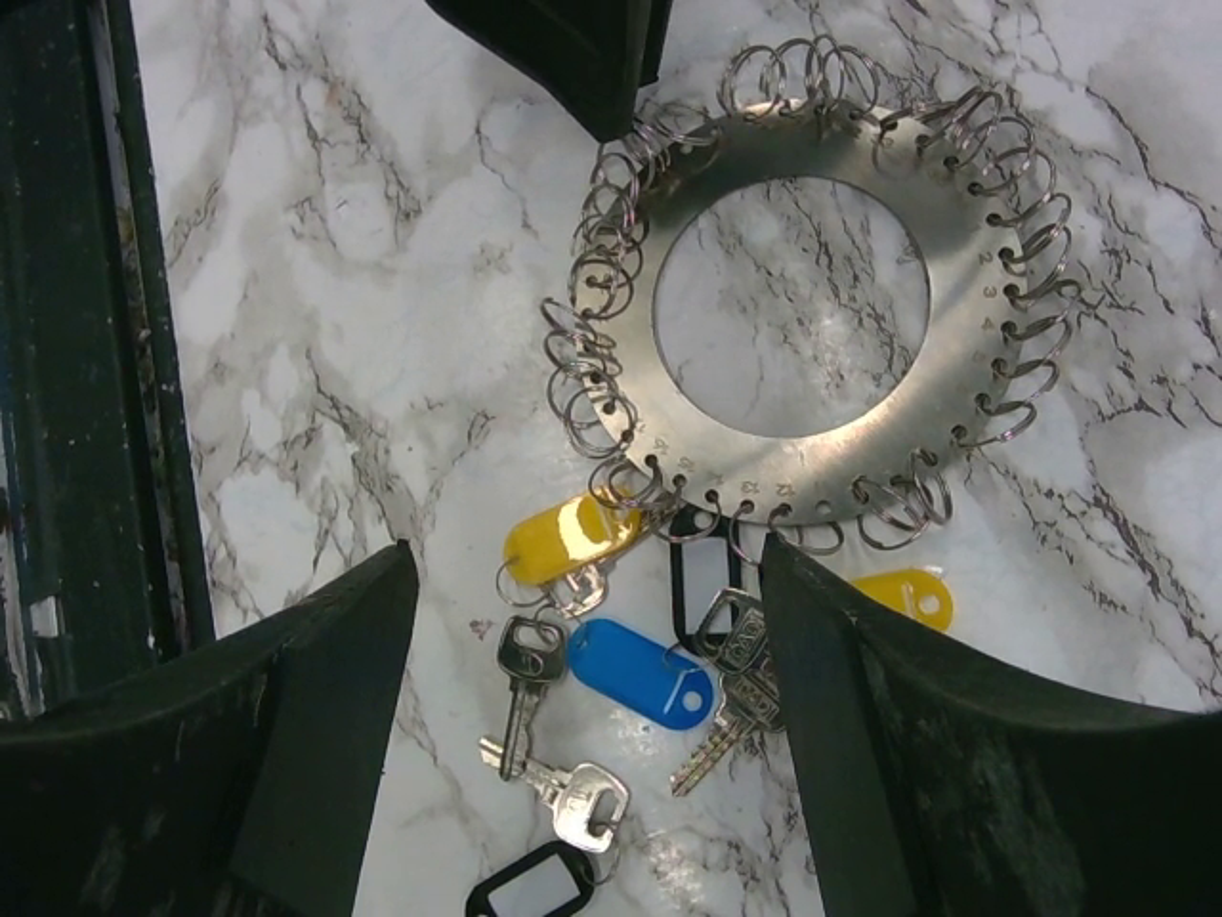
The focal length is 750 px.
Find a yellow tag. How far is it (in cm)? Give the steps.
Position in the image: (573, 532)
Edge pixels: (506, 565), (636, 508)
Apparent size = sqrt((636 - 506)^2 + (565 - 508)^2) = 142 px
Actual size: about 4.7 cm
Distance from the camera = focal length * actual size / apparent size = 750 * 4.7 / 142 = 24.8 cm
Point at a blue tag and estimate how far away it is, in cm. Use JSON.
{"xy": [640, 673], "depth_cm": 23.5}
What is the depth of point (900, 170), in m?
0.235
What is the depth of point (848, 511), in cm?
22.5
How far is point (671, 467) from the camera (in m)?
0.242
